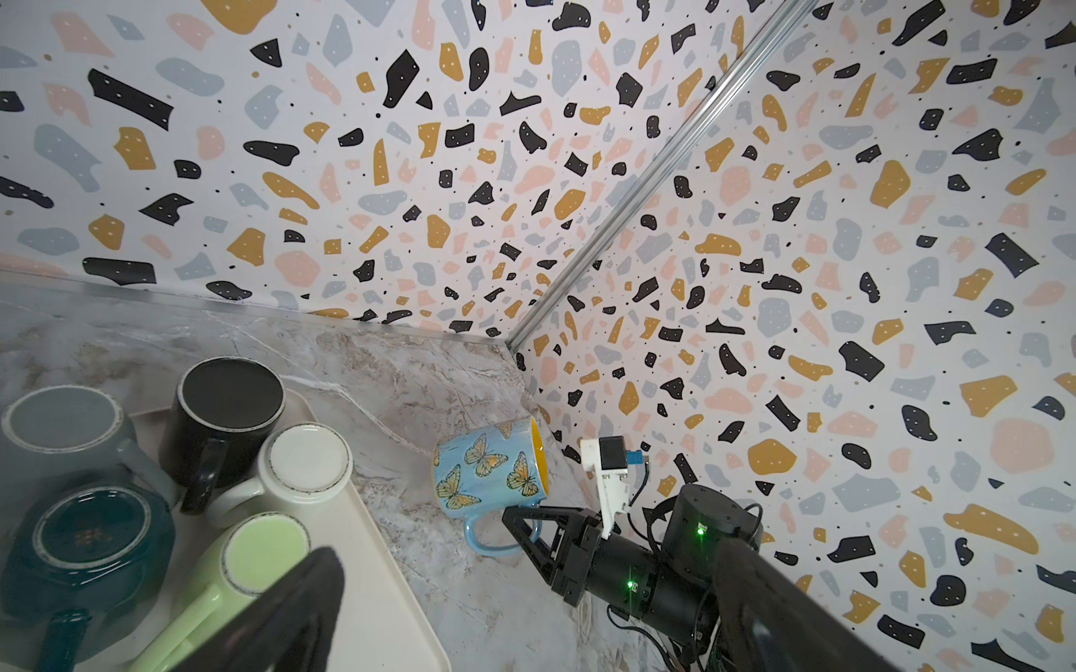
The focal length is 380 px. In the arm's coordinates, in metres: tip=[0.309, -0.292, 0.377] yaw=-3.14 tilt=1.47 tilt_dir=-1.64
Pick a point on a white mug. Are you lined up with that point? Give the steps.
White mug: pixel (303, 465)
Where the gripper would land, going straight down: below the picture
Offset right in the picture: about -0.056 m
Offset up in the picture: about 0.181 m
Picture right, in the arm's axes = (cos(yaw), sin(yaw)) = (cos(-3.14), sin(-3.14)) = (-1.000, -0.002)
Picture up, in the arm's axes = (-sin(yaw), cos(yaw)) = (0.002, -1.000)
Move = offset right * picture right + offset up * picture up = -0.056 * (-1.000, -0.002) + 0.181 * (0.002, -1.000) = (0.056, -0.181) m
Goal = tip + move = (0.309, -0.292) + (0.056, -0.181) = (0.365, -0.473) m
Distance to move = sqrt(0.056^2 + (-0.181)^2) = 0.189 m
Lined up (within 0.02 m)? 0.189 >= 0.02, so no
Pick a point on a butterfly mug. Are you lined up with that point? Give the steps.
Butterfly mug: pixel (489, 465)
Where the gripper would land, going straight down: below the picture
Offset right in the picture: about 0.094 m
Offset up in the picture: about 0.206 m
Picture right, in the arm's axes = (cos(yaw), sin(yaw)) = (cos(-3.14), sin(-3.14)) = (-1.000, -0.002)
Picture up, in the arm's axes = (-sin(yaw), cos(yaw)) = (0.002, -1.000)
Move = offset right * picture right + offset up * picture up = 0.094 * (-1.000, -0.002) + 0.206 * (0.002, -1.000) = (-0.094, -0.206) m
Goal = tip + move = (0.309, -0.292) + (-0.094, -0.206) = (0.215, -0.498) m
Distance to move = sqrt((-0.094)^2 + (-0.206)^2) = 0.226 m
Lined up (within 0.02 m)? 0.226 >= 0.02, so no
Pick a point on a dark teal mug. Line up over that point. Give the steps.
Dark teal mug: pixel (87, 535)
Where the gripper would land, going straight down: below the picture
Offset right in the picture: about -0.137 m
Offset up in the picture: about 0.074 m
Picture right, in the arm's axes = (cos(yaw), sin(yaw)) = (cos(-3.14), sin(-3.14)) = (-1.000, -0.002)
Picture up, in the arm's axes = (-sin(yaw), cos(yaw)) = (0.002, -1.000)
Move = offset right * picture right + offset up * picture up = -0.137 * (-1.000, -0.002) + 0.074 * (0.002, -1.000) = (0.137, -0.074) m
Goal = tip + move = (0.309, -0.292) + (0.137, -0.074) = (0.446, -0.366) m
Distance to move = sqrt(0.137^2 + (-0.074)^2) = 0.156 m
Lined up before the move (within 0.02 m)? 0.156 >= 0.02, so no
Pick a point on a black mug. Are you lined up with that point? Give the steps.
Black mug: pixel (227, 419)
Where the gripper would land, going straight down: below the picture
Offset right in the picture: about -0.125 m
Offset up in the picture: about 0.182 m
Picture right, in the arm's axes = (cos(yaw), sin(yaw)) = (cos(-3.14), sin(-3.14)) = (-1.000, -0.002)
Picture up, in the arm's axes = (-sin(yaw), cos(yaw)) = (0.002, -1.000)
Move = offset right * picture right + offset up * picture up = -0.125 * (-1.000, -0.002) + 0.182 * (0.002, -1.000) = (0.125, -0.182) m
Goal = tip + move = (0.309, -0.292) + (0.125, -0.182) = (0.434, -0.474) m
Distance to move = sqrt(0.125^2 + (-0.182)^2) = 0.221 m
Lined up (within 0.02 m)? 0.221 >= 0.02, so no
